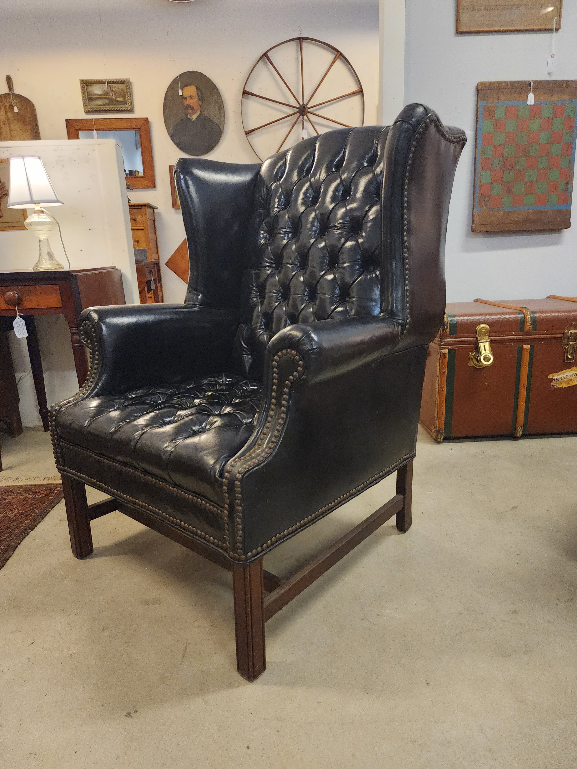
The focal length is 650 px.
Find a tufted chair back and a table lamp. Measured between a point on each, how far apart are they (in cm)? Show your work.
Tufted chair back: at (313, 239), depth ≈ 183.9 cm
Table lamp: at (37, 197), depth ≈ 245.2 cm
Gap across the image ≈ 105.4 cm
Depth gap = 245.2 - 183.9 = 61.3 cm
Total distance = sqrt(gap across the image^2 + depth gap^2) = sqrt(105.4^2 + 61.3^2) = 121.9 cm
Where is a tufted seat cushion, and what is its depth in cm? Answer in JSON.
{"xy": [169, 429], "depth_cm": 149.2}
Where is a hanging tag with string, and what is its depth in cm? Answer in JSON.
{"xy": [552, 56], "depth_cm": 268.0}
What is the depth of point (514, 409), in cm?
251.6
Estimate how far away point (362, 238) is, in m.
1.722
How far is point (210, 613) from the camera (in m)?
1.624
